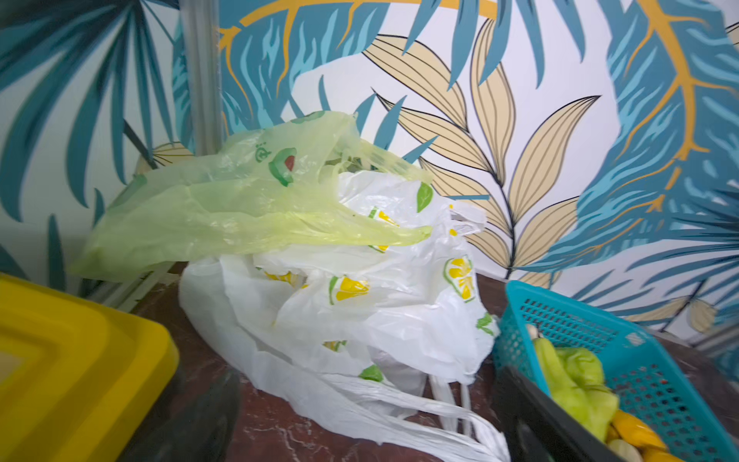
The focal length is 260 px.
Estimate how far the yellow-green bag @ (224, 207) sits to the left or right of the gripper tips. My estimate is 0.144 m left.
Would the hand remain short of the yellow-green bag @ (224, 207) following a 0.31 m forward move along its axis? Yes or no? No
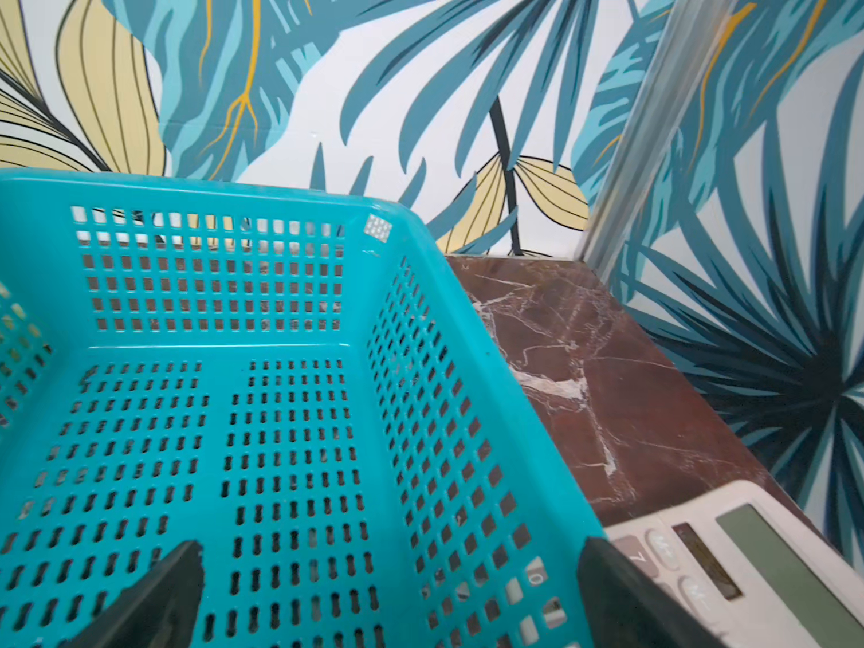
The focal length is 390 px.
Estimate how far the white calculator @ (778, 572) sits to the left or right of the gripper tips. My estimate is 0.180 m right.
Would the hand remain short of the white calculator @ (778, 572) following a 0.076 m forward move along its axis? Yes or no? No
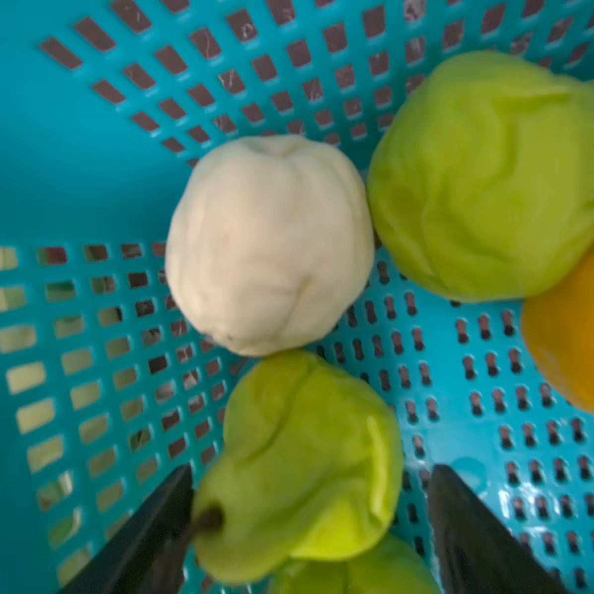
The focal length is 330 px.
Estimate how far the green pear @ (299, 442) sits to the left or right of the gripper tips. My estimate is 0.004 m left.
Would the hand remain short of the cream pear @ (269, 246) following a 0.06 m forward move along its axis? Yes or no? No
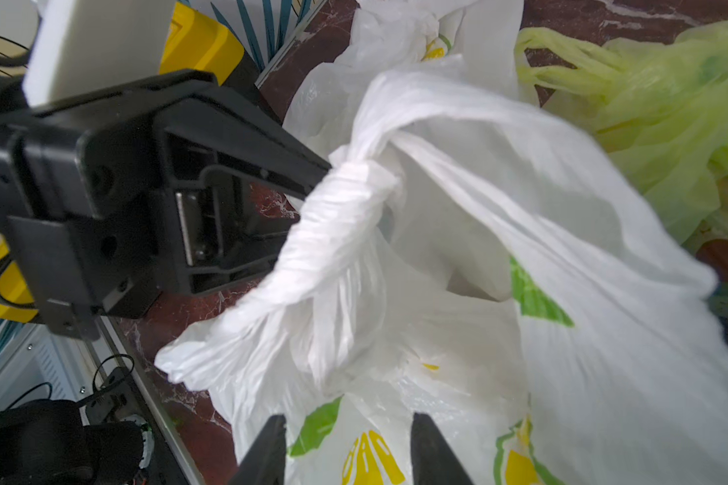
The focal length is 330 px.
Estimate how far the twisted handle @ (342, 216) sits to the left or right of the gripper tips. My estimate is 0.002 m left.
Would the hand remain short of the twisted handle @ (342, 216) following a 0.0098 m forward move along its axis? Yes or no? Yes
